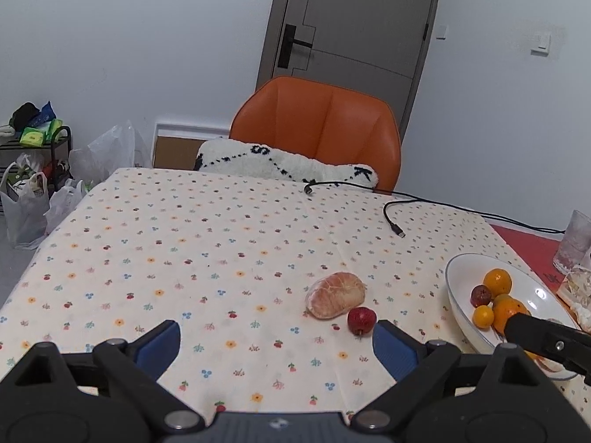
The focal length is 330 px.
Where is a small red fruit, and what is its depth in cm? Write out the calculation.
Pixel: (360, 318)
Endpoints: (362, 306), (362, 335)
Size in pixels = 335 - 306 = 29 px
Physical size: about 2.5 cm
Distance = focal length * physical size / size in pixels = 330 * 2.5 / 29 = 28.4 cm
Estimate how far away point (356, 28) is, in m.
1.39
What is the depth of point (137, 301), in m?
0.26
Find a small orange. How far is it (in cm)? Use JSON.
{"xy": [496, 279], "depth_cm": 33.1}
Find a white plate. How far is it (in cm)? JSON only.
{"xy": [465, 271], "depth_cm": 34.8}
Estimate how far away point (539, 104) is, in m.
0.81
